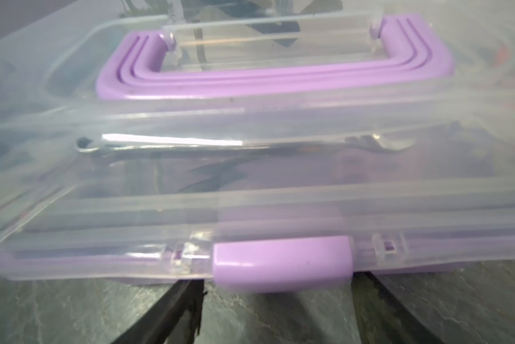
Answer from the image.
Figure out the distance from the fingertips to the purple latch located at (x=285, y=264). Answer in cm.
approx. 3cm
